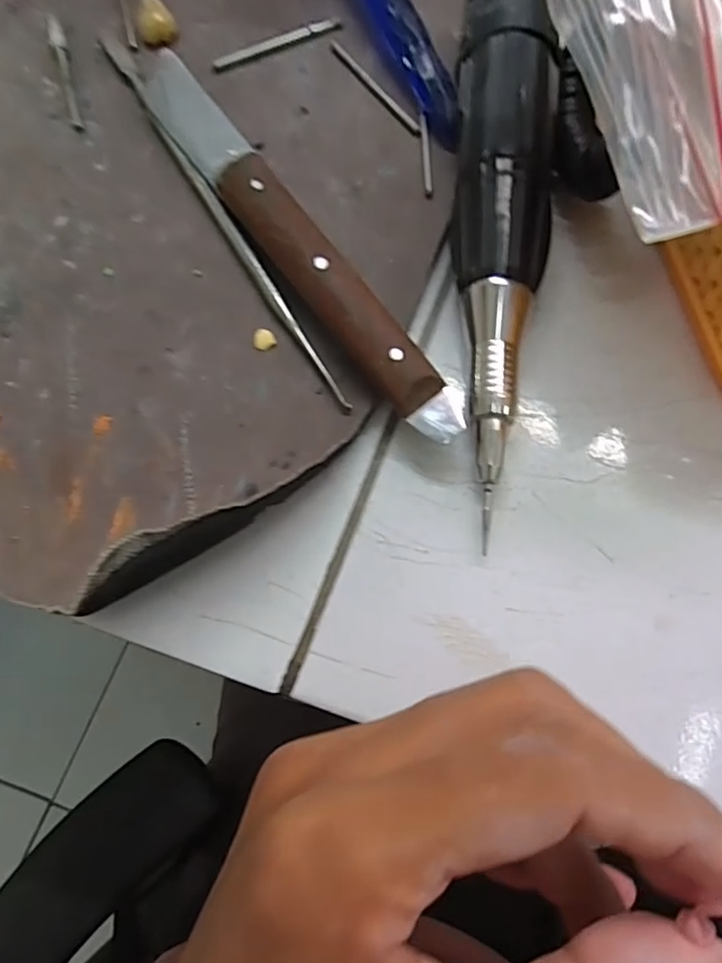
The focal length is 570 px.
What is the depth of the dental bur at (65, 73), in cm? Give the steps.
Opposite edges: (51, 15), (80, 132)
Actual size across the line of sight ≈ 3.8 cm
Size in the image = √((80 - 51)² + (132 - 15)²) = 121 px
Distance = focal length · actual size / size in the image = 570 · 3.8 / 121 = 17.9 cm
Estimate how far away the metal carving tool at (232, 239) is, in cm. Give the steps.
Opposite edges: (107, 35), (348, 414)
Actual size across the line of sight ≈ 13.2 cm
Size in the image = √((348 - 107)² + (414 - 35)²) = 449 px
Distance = focal length · actual size / size in the image = 570 · 13.2 / 449 = 16.8 cm
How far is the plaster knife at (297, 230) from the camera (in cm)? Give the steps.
Opposite edges: (146, 68), (453, 438)
Actual size across the line of sight ≈ 13.5 cm
Size in the image = √((453 - 146)² + (438 - 68)²) = 481 px
Distance = focal length · actual size / size in the image = 570 · 13.5 / 481 = 16.0 cm
